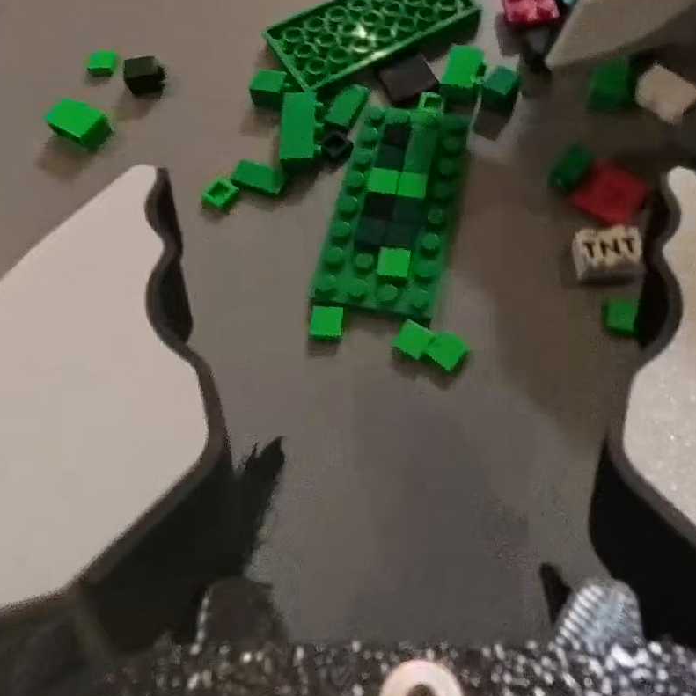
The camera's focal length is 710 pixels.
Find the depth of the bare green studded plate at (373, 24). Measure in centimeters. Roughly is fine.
21 centimeters
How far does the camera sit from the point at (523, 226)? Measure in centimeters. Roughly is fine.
19 centimeters
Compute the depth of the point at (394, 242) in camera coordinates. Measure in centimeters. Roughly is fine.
18 centimeters
